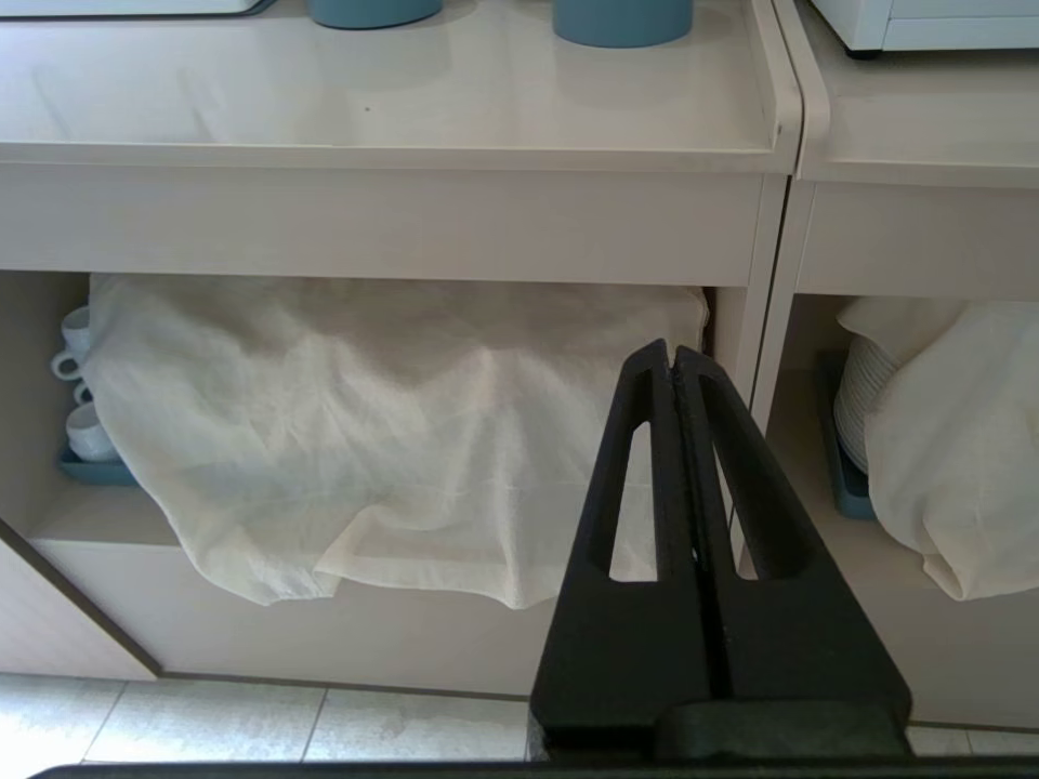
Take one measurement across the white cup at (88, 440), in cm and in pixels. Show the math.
Physical size ≈ 6.8 cm
Endpoints: (74, 411), (99, 461)
Size in pixels = √((99 - 74)² + (461 - 411)²) = 56 px
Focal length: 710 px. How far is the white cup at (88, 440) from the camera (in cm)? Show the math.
Depth = focal length · physical size / size in pixels = 710 · 6.8 / 56 = 86.2 cm
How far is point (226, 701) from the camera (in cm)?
106.5
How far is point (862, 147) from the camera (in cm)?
43.4
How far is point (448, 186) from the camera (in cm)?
45.6
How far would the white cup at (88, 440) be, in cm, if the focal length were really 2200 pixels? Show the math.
Depth = focal length · physical size / size in pixels = 2200 · 6.8 / 56 = 267.1 cm
